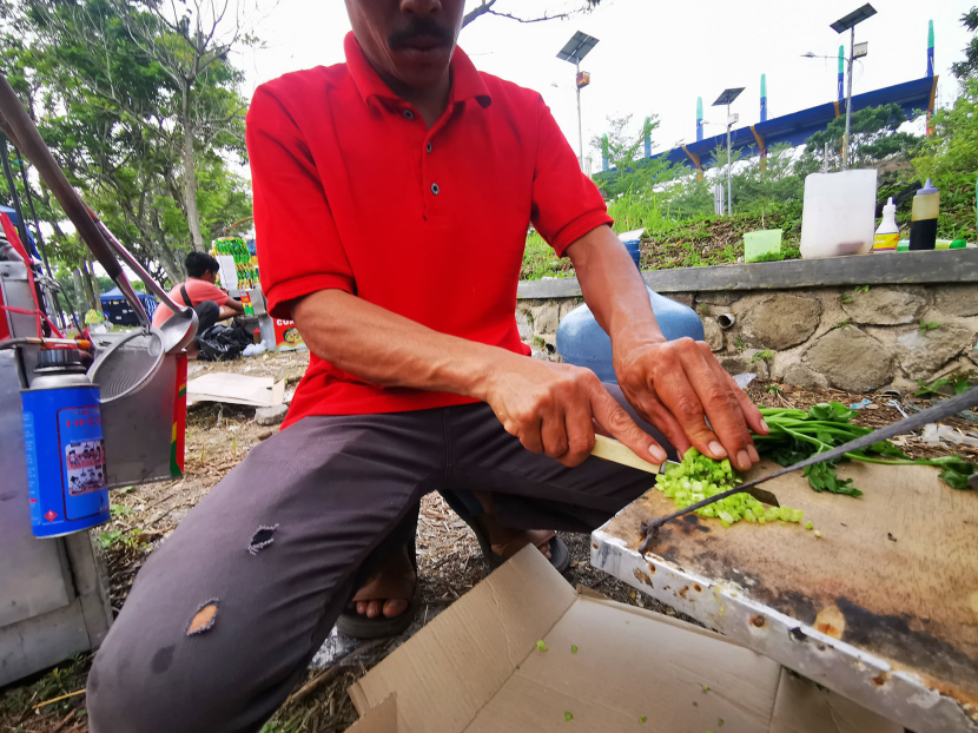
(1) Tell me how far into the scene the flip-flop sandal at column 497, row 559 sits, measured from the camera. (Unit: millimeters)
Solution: 1129
